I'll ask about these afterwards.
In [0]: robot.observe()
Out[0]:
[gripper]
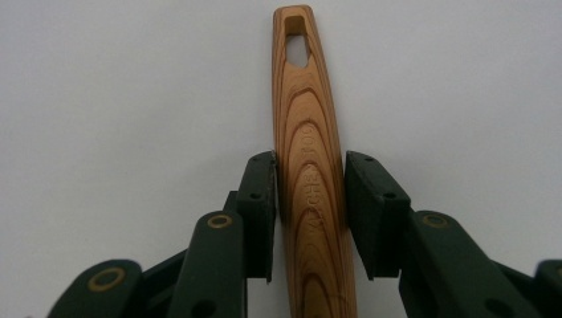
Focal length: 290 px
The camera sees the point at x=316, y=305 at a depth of 3.2 inches.
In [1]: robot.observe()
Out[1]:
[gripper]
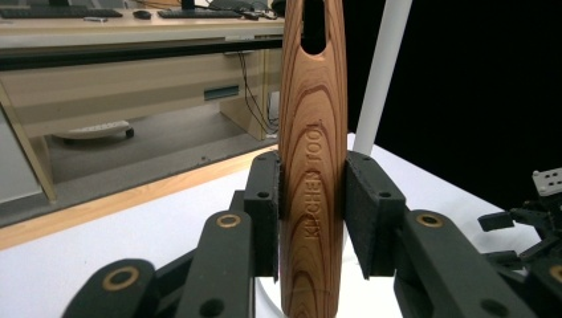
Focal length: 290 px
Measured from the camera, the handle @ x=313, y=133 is 3.7 inches away.
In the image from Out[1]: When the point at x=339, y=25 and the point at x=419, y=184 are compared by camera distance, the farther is the point at x=419, y=184.
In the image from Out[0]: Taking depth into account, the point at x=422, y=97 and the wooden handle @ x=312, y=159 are 2.2 inches apart.
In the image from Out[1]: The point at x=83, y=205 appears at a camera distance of 18.5 inches.
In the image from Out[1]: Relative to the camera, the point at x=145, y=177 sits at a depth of 59.6 inches.
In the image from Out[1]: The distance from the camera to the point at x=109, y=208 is 18.4 inches.
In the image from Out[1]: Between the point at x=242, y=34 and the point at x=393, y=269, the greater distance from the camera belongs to the point at x=242, y=34.
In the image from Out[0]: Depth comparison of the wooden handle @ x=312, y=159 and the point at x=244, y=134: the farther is the point at x=244, y=134.
